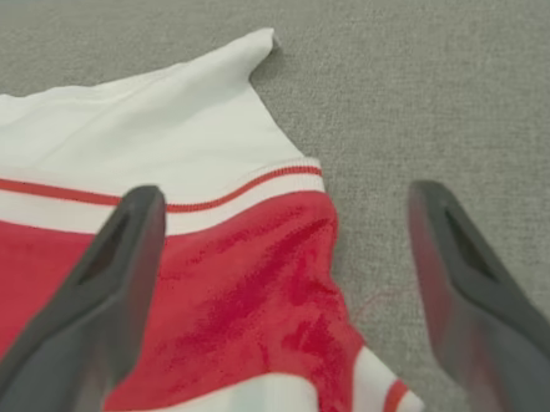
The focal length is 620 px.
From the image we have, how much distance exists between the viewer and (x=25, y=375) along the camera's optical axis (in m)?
0.073

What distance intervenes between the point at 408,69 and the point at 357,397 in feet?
0.464

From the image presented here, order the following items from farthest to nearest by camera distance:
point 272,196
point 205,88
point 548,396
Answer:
point 205,88, point 272,196, point 548,396

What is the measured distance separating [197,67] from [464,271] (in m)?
0.168

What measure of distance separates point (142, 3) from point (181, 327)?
0.231 m

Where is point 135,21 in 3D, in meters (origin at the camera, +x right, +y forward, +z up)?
(-0.073, 0.315, 0.097)

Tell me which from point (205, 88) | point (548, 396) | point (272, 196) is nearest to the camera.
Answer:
point (548, 396)

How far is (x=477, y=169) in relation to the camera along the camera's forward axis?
193mm

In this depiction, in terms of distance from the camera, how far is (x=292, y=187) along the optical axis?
0.183 meters

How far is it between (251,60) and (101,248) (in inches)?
6.43

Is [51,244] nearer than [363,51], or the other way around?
[51,244]

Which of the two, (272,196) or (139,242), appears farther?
(272,196)

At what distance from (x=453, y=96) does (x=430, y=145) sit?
0.090 feet

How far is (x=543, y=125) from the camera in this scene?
0.202 metres

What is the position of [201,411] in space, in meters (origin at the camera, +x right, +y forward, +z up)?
(-0.017, 0.147, -0.048)

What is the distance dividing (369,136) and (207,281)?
0.081 meters

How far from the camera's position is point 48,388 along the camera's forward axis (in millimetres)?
72

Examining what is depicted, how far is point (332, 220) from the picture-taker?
0.564 ft

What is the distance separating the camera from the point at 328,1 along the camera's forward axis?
11.76 inches

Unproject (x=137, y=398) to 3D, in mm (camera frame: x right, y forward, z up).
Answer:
(-34, 155, -47)

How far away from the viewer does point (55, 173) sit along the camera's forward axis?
0.207m

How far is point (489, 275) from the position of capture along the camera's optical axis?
0.089 meters

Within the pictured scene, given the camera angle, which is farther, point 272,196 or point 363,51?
point 363,51
